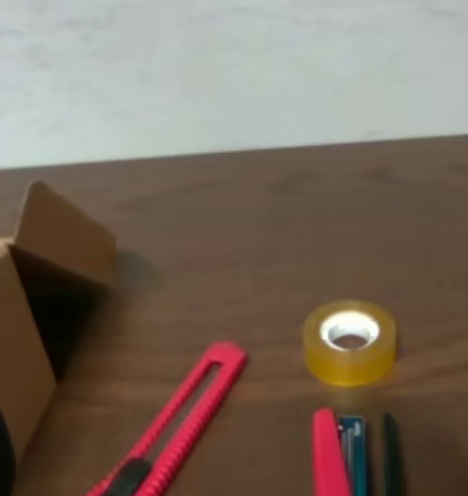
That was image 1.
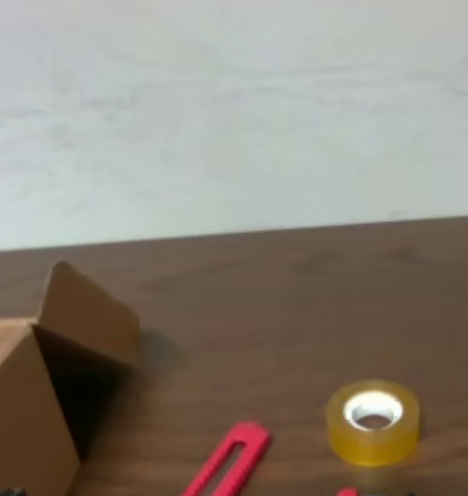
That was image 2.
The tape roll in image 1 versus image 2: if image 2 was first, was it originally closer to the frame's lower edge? yes
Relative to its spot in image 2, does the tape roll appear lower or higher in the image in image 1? higher
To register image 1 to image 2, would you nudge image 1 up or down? down
